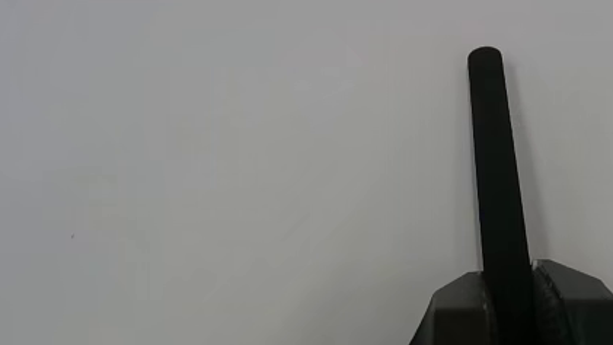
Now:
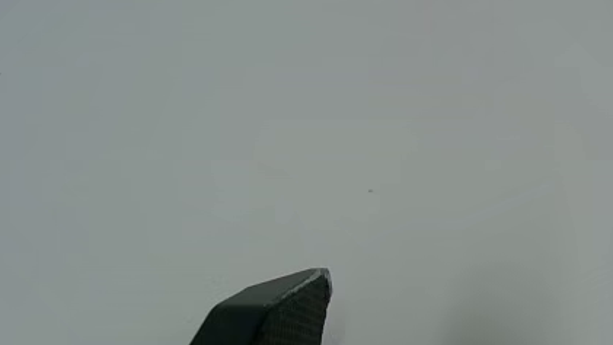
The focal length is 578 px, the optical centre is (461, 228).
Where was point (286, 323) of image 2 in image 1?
on the gripper
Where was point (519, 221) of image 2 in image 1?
out of view
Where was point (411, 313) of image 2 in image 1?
out of view
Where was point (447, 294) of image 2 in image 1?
out of view
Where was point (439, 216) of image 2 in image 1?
out of view
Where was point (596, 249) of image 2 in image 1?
out of view
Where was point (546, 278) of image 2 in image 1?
out of view
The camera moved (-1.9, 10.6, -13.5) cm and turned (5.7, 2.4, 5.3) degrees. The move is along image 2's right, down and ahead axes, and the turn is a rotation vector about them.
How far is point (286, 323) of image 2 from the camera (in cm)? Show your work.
In image 1: it moves with the camera, so can't triangulate
Estimated depth: about 8.0 cm
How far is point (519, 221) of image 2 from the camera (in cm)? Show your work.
In image 1: out of view, so can't triangulate
Estimated depth: about 16.7 cm
